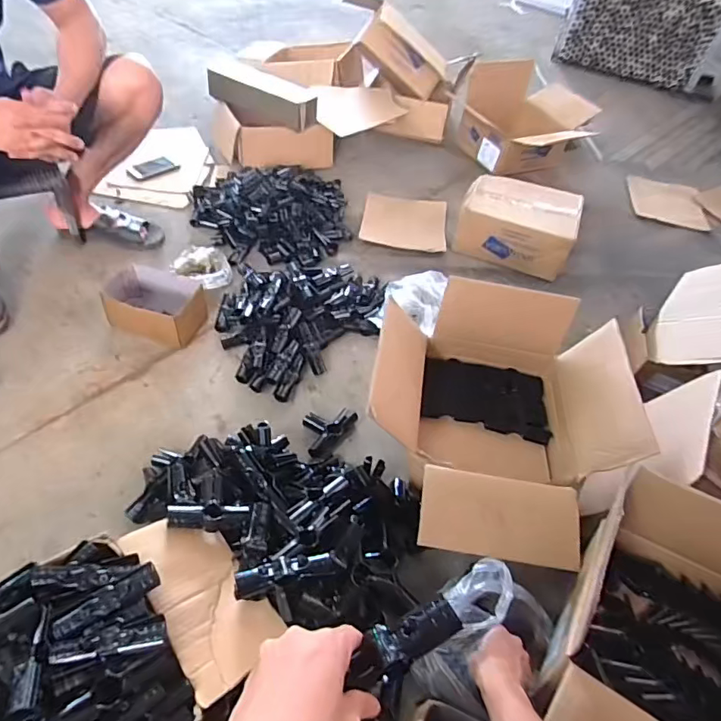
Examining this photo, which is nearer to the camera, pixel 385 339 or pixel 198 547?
pixel 198 547

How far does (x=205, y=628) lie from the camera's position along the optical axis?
62.5cm

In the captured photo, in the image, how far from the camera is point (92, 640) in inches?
21.67

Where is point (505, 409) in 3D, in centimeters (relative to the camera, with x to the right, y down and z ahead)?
(30.8, 11.1, 107.1)

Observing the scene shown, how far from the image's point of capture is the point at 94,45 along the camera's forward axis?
113.4cm

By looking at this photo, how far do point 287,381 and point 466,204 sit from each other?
32.56 inches

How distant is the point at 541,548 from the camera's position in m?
0.798

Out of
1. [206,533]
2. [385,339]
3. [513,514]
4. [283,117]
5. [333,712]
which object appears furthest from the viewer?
[283,117]

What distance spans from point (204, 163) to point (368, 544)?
1.449 meters

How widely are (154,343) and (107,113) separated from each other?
21.18 inches

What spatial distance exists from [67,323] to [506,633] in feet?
3.684

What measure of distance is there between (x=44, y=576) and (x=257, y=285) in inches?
33.61

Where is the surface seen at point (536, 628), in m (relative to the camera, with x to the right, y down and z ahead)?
(0.273, 0.422, 0.750)

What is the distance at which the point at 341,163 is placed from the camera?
6.043 feet

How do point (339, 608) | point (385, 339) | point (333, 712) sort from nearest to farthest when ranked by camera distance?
point (333, 712) → point (339, 608) → point (385, 339)

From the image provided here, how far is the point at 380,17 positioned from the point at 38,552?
2030 millimetres

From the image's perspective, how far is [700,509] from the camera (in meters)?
0.695

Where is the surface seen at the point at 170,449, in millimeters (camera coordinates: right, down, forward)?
(-380, 181, 952)

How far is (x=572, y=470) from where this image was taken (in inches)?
35.55

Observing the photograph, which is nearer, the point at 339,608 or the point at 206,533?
the point at 339,608

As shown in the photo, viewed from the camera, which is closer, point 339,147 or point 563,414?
point 563,414

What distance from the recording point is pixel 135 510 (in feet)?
2.720

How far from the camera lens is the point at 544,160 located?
2.076m
